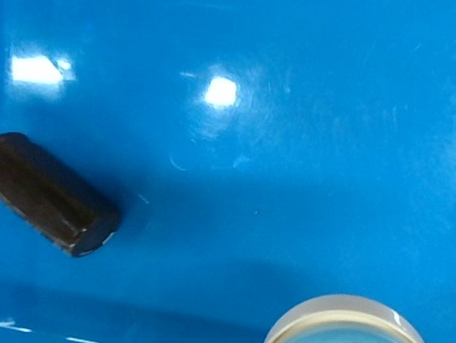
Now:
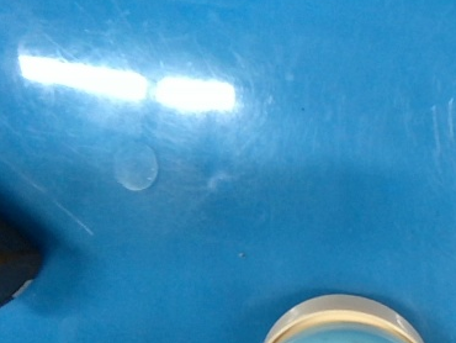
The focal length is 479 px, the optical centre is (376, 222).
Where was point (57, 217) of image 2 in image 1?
[129, 189]
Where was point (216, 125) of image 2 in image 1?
[238, 125]
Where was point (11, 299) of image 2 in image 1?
[101, 245]
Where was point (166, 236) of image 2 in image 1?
[205, 200]
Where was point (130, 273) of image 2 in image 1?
[180, 226]
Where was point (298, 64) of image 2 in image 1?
[293, 83]
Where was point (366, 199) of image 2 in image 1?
[340, 172]
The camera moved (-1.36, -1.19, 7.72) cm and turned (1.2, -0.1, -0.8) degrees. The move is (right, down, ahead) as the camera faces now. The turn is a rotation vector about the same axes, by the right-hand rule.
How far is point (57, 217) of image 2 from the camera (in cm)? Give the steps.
Match in image 1: (129, 189)
Lens distortion: small
Without the rotation = (129, 189) rotated by (-1.2, 0.1, 0.8) degrees = (131, 196)
Disparity in x = 131 - 57 = 74 px
Pixels from centre = 131 - 376 = -245 px
Depth = (focal length * move right - pixels from centre * move ahead) / disparity = (479 * (-1.36) - (-245) * 7.72) / 74 = (-651.44 - (-1891.4)) / 74 = 1239.96 / 74 = 16.8 cm
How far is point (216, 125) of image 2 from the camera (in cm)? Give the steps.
Match in image 1: (238, 125)
Lens distortion: small
Without the rotation = (238, 125) rotated by (-1.2, 0.1, 0.8) degrees = (241, 134)
Disparity in x = 241 - 216 = 25 px
Pixels from centre = 241 - 376 = -135 px
Depth = (focal length * move right - pixels from centre * move ahead) / disparity = (479 * (-1.36) - (-135) * 7.72) / 25 = (-651.44 - (-1042.2)) / 25 = 390.76 / 25 = 15.6 cm
